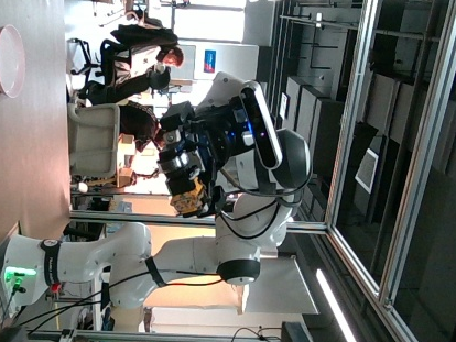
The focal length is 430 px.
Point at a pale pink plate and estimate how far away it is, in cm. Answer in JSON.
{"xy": [8, 61], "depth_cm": 107.9}
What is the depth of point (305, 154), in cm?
76.8
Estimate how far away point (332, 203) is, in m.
1.92
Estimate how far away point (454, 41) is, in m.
1.05
